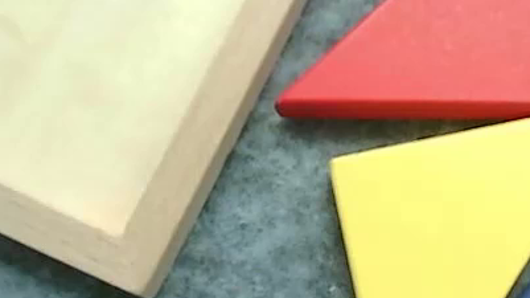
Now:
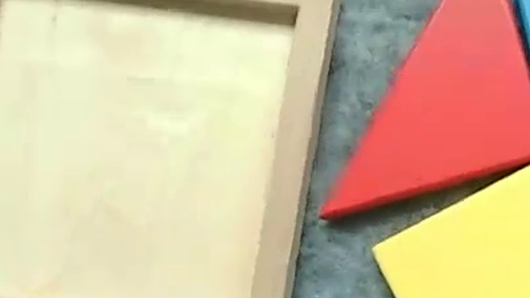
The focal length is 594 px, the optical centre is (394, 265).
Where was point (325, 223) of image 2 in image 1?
[279, 120]
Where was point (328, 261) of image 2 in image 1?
[267, 170]
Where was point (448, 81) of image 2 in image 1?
out of view
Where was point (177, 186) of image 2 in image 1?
[97, 20]
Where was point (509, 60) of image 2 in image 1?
out of view
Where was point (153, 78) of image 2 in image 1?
out of view
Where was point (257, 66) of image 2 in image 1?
out of view
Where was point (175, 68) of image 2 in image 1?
out of view
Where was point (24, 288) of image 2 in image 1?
out of view
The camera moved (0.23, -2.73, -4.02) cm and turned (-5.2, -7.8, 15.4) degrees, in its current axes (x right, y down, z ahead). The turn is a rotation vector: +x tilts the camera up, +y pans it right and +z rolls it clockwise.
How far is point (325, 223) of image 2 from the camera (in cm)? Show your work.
Same point in image 1: (279, 120)
Lens distortion: small
Corrected for the turn = (279, 120) rotated by (5.2, 7.8, -15.4) degrees = (317, 91)
Disparity in y = 91 - 223 = -132 px
Pixels from centre = 91 - 265 = -174 px
Depth = (focal length * move down - pixels from centre * move ahead) / disparity = (594 * (-2.73) - (-174) * (-4.02)) / (-132) = (-1621.62 - 699.48) / (-132) = -2321.1 / (-132) = 17.6 cm
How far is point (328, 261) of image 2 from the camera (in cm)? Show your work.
Same point in image 1: (267, 170)
Lens distortion: small
Corrected for the turn = (267, 170) rotated by (5.2, 7.8, -15.4) degrees = (320, 144)
Disparity in y = 144 - 261 = -117 px
Pixels from centre = 144 - 265 = -121 px
Depth = (focal length * move down - pixels from centre * move ahead) / disparity = (594 * (-2.73) - (-121) * (-4.02)) / (-117) = (-1621.62 - 486.42) / (-117) = -2108.04 / (-117) = 18.0 cm
